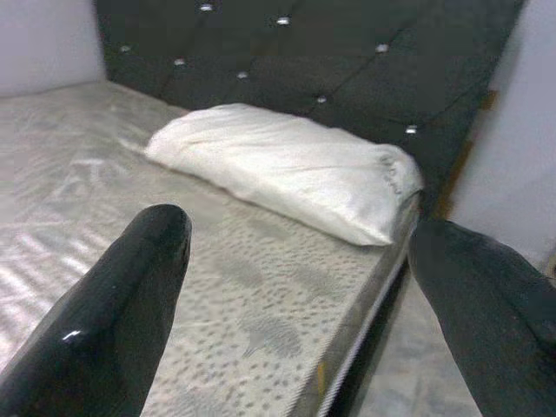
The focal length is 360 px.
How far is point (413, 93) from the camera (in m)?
0.923
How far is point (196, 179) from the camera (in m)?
0.927
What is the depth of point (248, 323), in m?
0.569
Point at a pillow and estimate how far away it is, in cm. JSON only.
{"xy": [287, 164], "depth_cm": 78.6}
